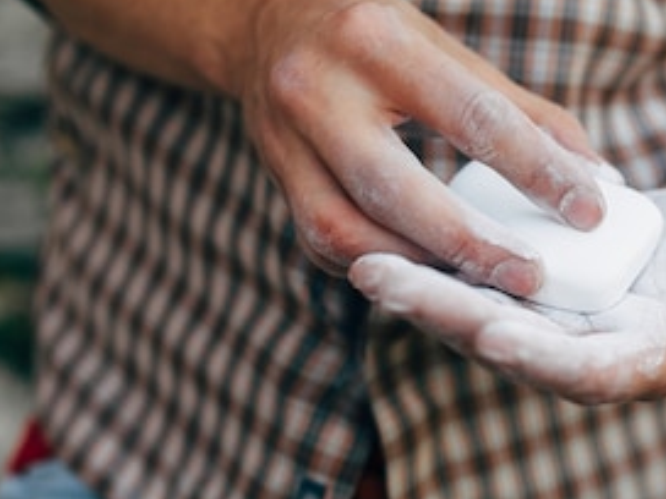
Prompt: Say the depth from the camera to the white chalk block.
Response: About 81.1cm from the camera.

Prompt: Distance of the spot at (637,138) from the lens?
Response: Close to 100.2cm.

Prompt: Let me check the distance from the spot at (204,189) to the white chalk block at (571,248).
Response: My estimate is 25.5cm.

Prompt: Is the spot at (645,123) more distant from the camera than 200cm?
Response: nope

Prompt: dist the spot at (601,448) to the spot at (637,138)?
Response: 16.5cm or so.

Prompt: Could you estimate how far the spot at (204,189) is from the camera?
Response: Maybe 98.3cm.

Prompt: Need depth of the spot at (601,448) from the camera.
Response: 102.3cm or so.

